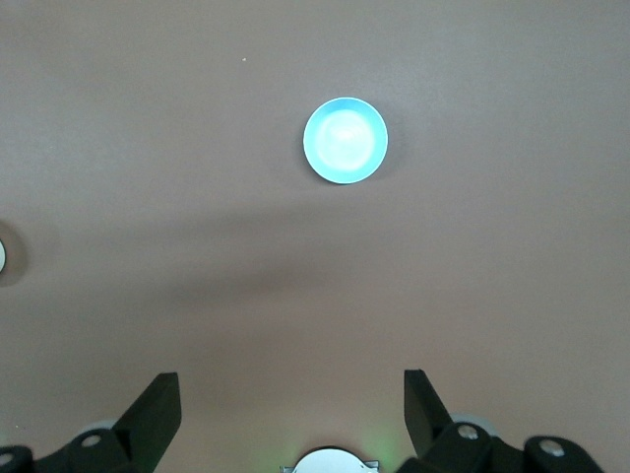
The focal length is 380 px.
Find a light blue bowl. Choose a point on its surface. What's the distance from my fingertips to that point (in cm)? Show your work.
Where the fingertips would meet: at (292, 376), depth ≈ 16.4 cm
Light blue bowl: at (346, 130), depth ≈ 57.3 cm
Ahead = object depth − fingertip depth = 57.3 − 16.4 = 40.9 cm
Right of the fingertips ≈ 5.5 cm
Down from the fingertips ≈ -22.1 cm
Total distance = √(ahead² + right² + down²) = √(40.9² + 5.5² + (-22.1)²) = 46.8 cm
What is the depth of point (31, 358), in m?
0.69
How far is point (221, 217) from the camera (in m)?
0.62
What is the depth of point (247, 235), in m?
0.62
